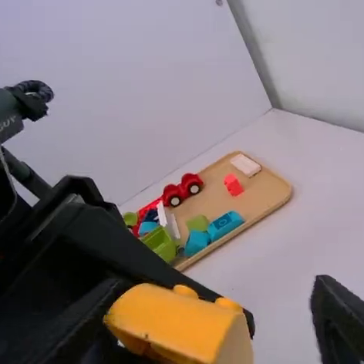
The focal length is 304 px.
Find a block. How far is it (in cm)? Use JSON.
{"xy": [174, 322], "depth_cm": 7.7}
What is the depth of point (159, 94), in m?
0.751
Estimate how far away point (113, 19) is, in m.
0.663
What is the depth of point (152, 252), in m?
0.117
